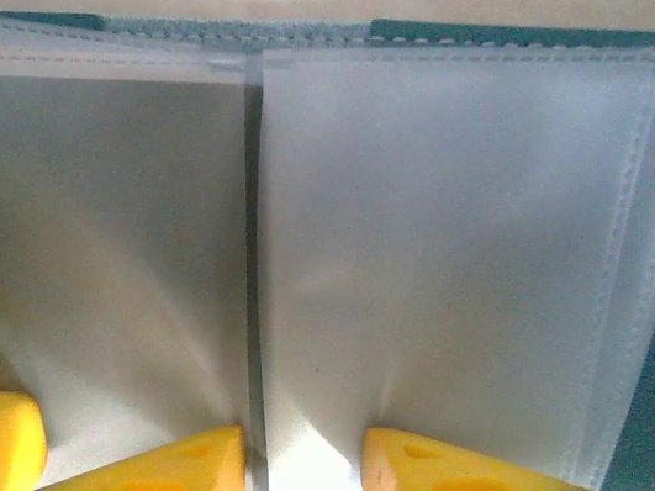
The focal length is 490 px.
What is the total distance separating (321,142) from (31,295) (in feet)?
0.18

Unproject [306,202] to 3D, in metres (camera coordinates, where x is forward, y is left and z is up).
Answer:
(0.073, 0.003, 0.006)

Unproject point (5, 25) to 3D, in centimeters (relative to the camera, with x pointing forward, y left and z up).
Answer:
(8.0, 5.4, 3.7)

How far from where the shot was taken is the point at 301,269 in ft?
0.25

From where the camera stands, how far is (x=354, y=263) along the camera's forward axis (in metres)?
0.08

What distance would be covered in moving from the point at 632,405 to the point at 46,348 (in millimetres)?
102

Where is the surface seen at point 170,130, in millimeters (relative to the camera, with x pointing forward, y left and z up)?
(72, 23, 17)

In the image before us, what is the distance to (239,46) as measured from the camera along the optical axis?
71 mm

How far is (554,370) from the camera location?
0.08 m

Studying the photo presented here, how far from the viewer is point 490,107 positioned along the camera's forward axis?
68 millimetres

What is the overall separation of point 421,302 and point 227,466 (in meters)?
0.04

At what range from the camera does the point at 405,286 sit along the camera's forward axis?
76 millimetres

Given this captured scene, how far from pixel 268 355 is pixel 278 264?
0.055 feet

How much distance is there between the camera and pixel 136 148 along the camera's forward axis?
0.07 meters

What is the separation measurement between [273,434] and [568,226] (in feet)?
0.20

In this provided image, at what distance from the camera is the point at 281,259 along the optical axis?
0.08 metres

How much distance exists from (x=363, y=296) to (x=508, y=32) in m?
0.04

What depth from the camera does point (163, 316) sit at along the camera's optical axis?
0.266 ft
